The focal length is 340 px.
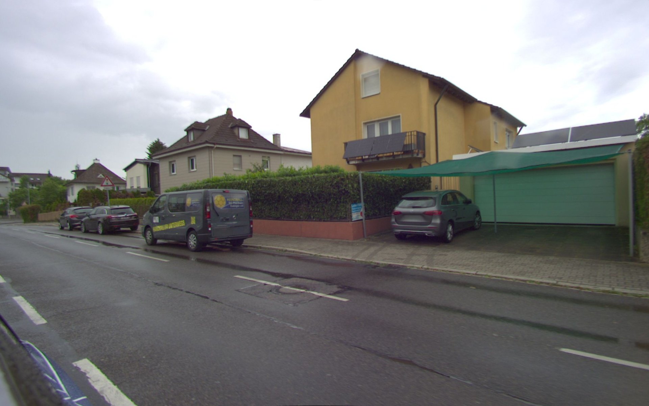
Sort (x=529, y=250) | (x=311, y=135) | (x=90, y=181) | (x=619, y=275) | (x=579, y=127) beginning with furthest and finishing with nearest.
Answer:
(x=90, y=181) → (x=311, y=135) → (x=579, y=127) → (x=529, y=250) → (x=619, y=275)

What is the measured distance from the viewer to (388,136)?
1862cm

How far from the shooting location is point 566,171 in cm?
1213

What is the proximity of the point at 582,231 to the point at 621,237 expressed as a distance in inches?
53.4

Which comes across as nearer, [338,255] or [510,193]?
[338,255]

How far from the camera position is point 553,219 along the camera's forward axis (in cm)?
1240

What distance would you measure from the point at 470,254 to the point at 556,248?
7.13 feet

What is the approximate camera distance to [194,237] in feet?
34.5

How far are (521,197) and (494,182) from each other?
1108mm

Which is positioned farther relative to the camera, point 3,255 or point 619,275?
point 3,255

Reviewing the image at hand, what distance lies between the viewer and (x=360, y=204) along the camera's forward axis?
12237 mm

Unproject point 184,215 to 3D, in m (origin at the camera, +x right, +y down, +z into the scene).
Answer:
(-4.44, 0.42, 11.05)

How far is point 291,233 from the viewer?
530 inches

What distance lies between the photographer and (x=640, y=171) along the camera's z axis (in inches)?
343

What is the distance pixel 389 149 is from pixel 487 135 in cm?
731

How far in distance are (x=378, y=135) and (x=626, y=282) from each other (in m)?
14.2

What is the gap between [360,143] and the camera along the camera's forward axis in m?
17.9

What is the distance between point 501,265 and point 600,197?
7079 millimetres

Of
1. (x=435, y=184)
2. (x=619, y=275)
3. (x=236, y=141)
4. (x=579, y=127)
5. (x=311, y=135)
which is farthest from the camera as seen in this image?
(x=236, y=141)

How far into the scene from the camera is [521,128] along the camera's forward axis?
960 inches

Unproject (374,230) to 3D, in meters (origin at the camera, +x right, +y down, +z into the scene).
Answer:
(2.03, 1.04, 12.55)

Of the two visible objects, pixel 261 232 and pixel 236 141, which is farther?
pixel 236 141

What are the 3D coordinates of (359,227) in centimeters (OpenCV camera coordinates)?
(140, 88, 1184)
